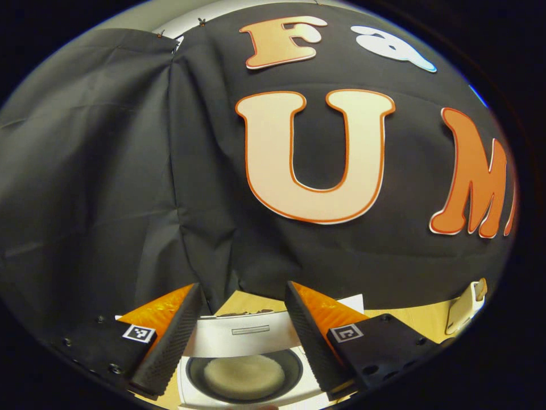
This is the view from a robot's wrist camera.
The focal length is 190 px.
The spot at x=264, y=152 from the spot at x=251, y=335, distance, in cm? 33.0 centimetres
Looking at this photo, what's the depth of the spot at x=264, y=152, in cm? 34.2 centimetres
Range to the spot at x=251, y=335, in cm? 11.7 centimetres
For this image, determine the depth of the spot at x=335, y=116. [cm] 26.1 centimetres
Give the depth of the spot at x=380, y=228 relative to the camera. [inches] 10.8 inches
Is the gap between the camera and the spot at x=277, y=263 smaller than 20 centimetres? Nope
